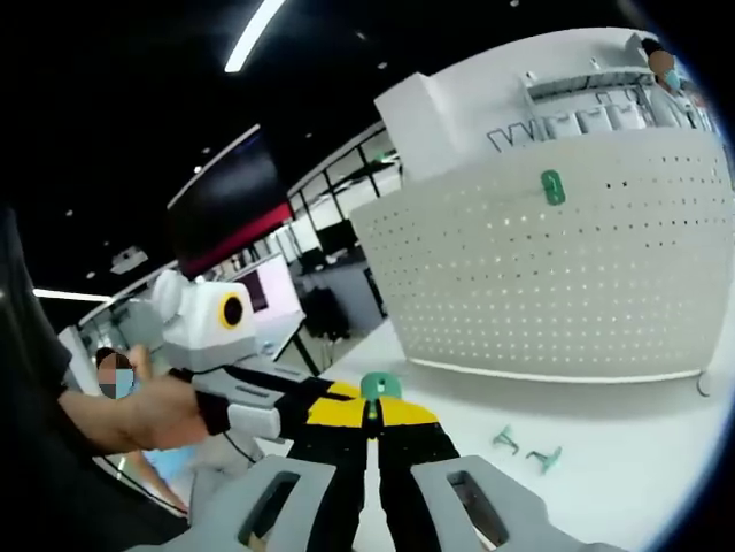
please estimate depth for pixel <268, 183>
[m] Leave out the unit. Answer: 0.62
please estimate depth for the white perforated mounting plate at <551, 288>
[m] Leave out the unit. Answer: 0.27
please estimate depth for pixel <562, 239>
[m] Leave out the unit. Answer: 0.24
